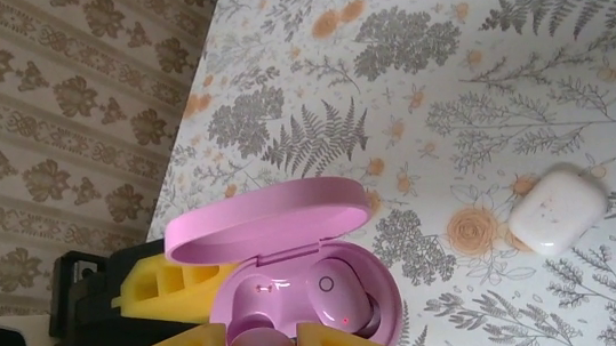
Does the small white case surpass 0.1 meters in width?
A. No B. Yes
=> A
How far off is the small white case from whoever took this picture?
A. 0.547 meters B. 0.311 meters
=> B
